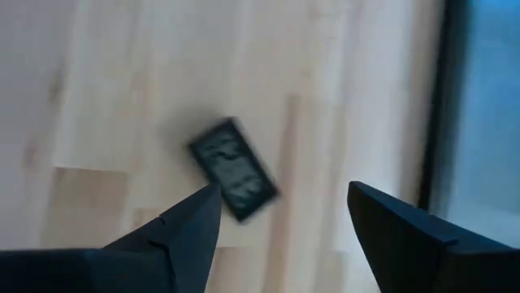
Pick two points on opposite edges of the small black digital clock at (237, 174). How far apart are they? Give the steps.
Real size: about 5.8 cm
Edges: (209, 130), (258, 208)
Size in the image = sqrt((258 - 209)^2 + (208 - 130)^2) = 92 px
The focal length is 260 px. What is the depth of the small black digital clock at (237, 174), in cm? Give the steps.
Depth = focal length * real size / size in the image = 260 * 5.8 / 92 = 16.4 cm
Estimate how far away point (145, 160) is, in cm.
15.7
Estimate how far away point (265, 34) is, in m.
0.181
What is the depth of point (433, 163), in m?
0.235
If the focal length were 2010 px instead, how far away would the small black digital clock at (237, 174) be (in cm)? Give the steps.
Depth = focal length * real size / size in the image = 2010 * 5.8 / 92 = 126.7 cm
